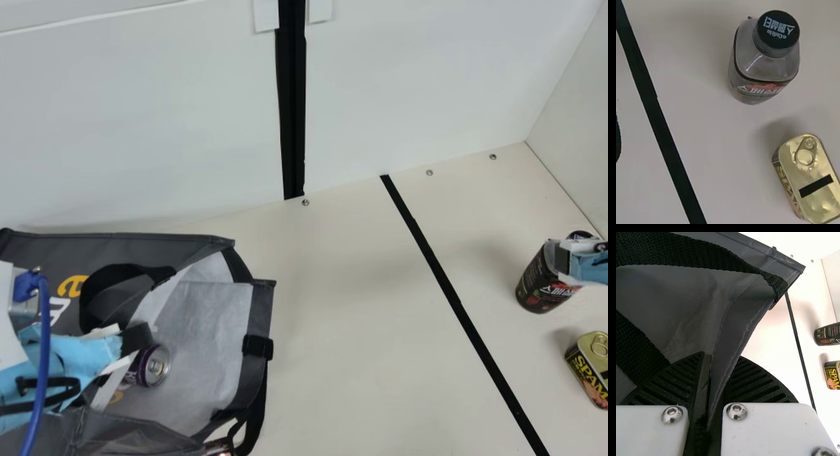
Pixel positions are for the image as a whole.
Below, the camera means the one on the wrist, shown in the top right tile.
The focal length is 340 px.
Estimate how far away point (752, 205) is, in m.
0.409
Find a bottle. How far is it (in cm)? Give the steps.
Location: (763, 65)
Edge pixels: (731, 57), (800, 57)
Size in pixels = 800 - 731 = 69 px
Physical size: about 6.8 cm
Depth = focal length * physical size / size in pixels = 340 * 6.8 / 69 = 33.5 cm
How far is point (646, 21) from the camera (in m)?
0.449
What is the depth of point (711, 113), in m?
0.431
